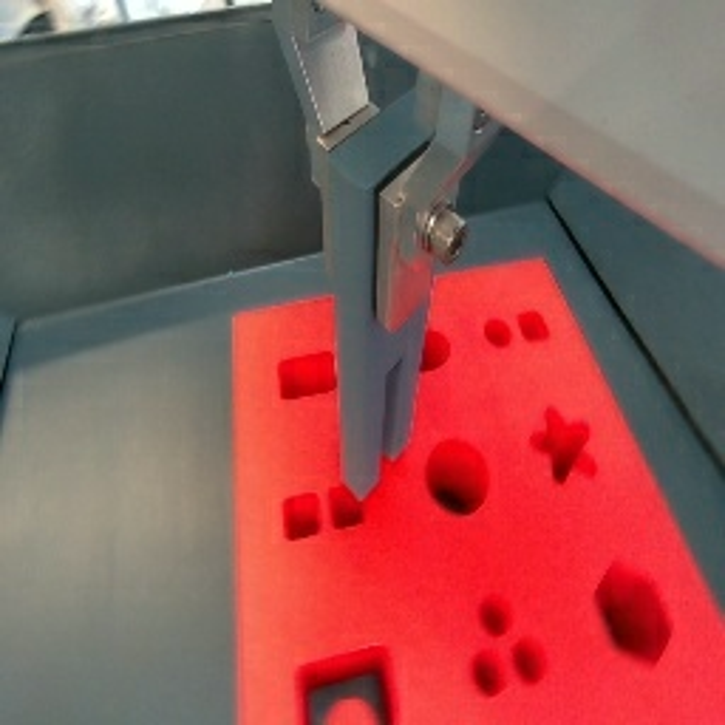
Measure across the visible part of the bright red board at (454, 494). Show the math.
Real size ≈ 23.2 cm
Endpoints: (235, 498), (657, 492)
Size in the image = √((657 - 235)² + (498 - 492)²) = 422 px
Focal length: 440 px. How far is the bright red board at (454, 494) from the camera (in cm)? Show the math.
Distance = focal length × real size / size in the image = 440 × 23.2 / 422 = 24.2 cm
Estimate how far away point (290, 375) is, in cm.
29.1
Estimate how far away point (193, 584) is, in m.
0.267
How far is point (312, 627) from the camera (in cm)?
20.9
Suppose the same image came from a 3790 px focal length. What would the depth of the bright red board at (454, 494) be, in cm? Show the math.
Distance = focal length × real size / size in the image = 3790 × 23.2 / 422 = 208.4 cm
